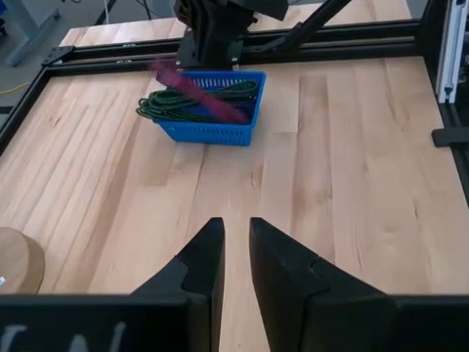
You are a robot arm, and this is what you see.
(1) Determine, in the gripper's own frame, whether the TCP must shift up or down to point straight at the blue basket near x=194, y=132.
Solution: Go down.
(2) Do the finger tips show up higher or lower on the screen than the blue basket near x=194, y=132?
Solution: In the 2D image, the finger tips appear lower than the blue basket near x=194, y=132.
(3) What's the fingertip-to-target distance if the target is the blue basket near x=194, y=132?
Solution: Estimated at 37.6 centimetres.
